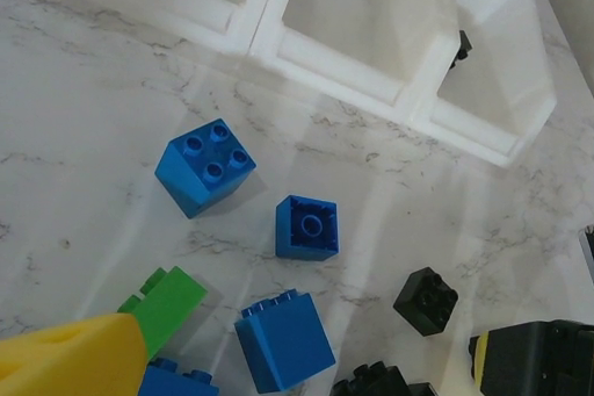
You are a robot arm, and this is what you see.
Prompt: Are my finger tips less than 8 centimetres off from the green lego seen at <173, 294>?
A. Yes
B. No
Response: B

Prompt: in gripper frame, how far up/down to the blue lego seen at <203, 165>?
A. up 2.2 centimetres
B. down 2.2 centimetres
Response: B

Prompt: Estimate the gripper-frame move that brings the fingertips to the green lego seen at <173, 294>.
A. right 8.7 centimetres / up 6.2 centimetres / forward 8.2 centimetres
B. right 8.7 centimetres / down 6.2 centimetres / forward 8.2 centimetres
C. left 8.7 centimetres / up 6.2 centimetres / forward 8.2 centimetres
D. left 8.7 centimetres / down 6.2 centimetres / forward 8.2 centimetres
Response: D

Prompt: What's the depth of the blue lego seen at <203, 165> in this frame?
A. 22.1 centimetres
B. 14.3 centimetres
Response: A

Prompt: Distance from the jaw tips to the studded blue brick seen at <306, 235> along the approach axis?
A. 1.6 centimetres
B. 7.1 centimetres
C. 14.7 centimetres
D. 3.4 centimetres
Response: C

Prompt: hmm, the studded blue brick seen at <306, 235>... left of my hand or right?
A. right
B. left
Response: B

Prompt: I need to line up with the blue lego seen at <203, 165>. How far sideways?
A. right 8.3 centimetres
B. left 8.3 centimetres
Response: B

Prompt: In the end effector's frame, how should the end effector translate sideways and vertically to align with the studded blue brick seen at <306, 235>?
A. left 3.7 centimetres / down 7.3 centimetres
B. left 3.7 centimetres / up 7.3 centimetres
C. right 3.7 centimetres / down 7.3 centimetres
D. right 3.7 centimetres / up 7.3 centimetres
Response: A

